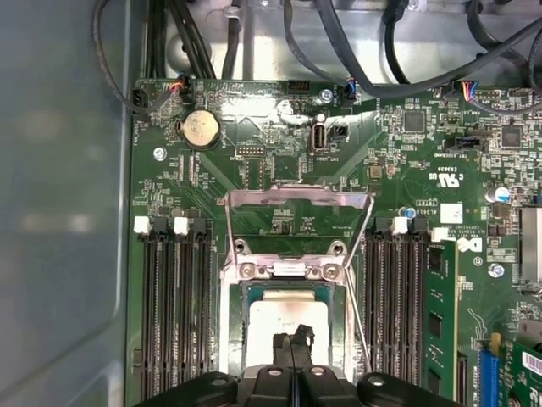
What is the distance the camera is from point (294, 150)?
19.3 centimetres

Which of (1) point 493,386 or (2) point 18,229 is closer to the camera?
(2) point 18,229

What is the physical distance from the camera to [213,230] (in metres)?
0.19

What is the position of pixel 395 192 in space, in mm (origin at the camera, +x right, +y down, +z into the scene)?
(72, -9, 194)

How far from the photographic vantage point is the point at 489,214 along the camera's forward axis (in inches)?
7.64

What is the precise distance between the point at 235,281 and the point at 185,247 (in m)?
0.03

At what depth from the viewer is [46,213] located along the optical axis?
11.8 centimetres

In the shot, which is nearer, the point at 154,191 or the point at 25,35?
the point at 25,35

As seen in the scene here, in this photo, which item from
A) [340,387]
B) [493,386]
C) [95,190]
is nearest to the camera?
[340,387]

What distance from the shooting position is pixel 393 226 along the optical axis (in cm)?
17.8

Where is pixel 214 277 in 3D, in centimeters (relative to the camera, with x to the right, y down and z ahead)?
(-3.1, 3.9, 18.8)

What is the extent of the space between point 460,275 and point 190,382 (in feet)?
0.54

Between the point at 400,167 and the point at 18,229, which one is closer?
the point at 18,229

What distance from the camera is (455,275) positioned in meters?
0.16

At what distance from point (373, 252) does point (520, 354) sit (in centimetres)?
8.6

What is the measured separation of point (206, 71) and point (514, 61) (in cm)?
18.3

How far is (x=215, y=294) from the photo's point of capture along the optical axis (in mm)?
188

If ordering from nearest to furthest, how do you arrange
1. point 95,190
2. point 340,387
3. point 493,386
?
point 340,387 → point 95,190 → point 493,386

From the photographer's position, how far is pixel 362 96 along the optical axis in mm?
194

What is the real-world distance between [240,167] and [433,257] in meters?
0.12

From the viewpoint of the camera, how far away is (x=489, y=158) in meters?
0.20

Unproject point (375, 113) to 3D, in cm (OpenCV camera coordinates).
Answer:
(6.1, -5.5, 19.5)

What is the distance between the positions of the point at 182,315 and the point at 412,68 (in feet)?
0.67
